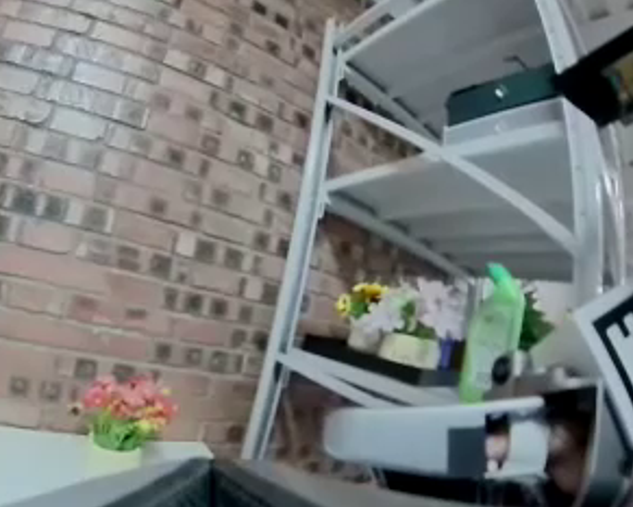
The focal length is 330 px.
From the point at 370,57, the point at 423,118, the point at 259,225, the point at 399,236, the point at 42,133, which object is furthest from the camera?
the point at 423,118

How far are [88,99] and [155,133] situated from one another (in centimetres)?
15.6

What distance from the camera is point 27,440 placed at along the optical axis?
14.07 inches

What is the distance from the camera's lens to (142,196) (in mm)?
585

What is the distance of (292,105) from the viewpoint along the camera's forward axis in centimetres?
85.6

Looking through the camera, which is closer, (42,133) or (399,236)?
(42,133)

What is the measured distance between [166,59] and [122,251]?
0.445m

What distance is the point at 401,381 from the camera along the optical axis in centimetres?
55.8

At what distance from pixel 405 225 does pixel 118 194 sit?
0.769 meters

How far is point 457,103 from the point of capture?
0.658 metres

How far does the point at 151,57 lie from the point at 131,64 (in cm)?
4.9

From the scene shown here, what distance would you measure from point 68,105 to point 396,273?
39.67 inches

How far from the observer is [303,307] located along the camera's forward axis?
2.763 ft

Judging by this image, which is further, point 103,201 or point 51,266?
point 103,201

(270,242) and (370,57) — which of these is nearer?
(270,242)

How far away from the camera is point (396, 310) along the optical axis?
637 millimetres

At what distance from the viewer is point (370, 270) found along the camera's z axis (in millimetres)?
1022

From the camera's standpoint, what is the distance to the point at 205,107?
0.691 meters

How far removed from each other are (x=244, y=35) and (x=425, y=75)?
1.645 ft

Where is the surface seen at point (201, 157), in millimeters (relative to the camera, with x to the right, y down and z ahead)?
(-237, -215, 676)

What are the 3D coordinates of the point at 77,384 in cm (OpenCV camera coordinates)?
(-43.8, 24.8, 47.0)

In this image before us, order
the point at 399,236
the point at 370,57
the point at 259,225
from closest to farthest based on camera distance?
the point at 259,225 → the point at 370,57 → the point at 399,236

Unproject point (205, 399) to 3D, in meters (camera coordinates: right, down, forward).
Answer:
(-0.231, 0.326, 0.653)
